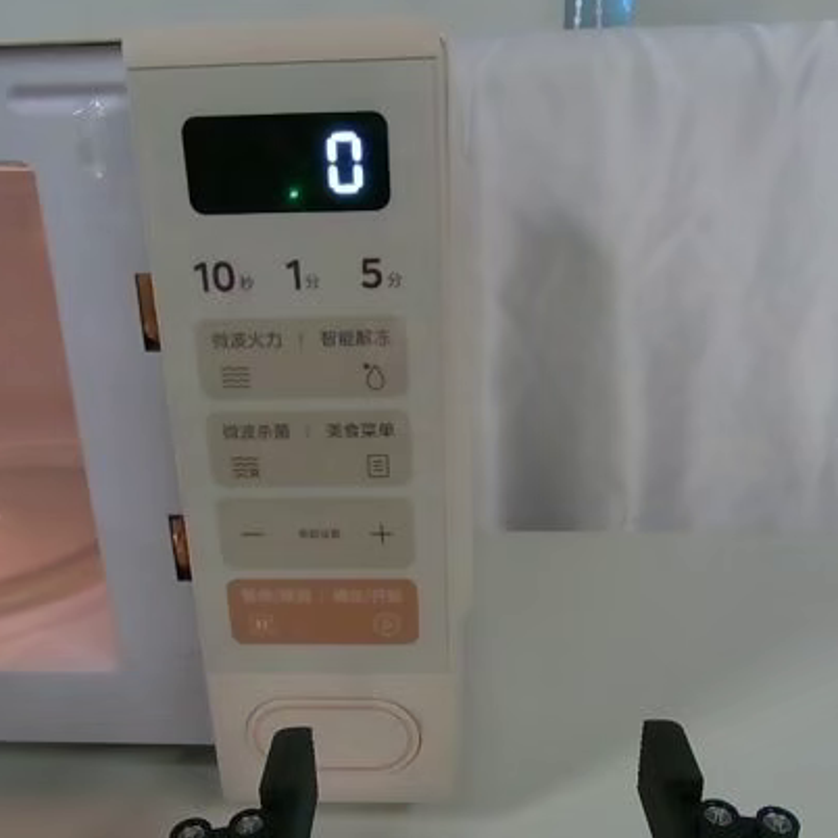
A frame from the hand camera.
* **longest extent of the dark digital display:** 5.2 cm.
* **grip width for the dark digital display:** 2.3 cm.
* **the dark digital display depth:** 21.0 cm.
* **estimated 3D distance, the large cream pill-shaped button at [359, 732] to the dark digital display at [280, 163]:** 17.7 cm.
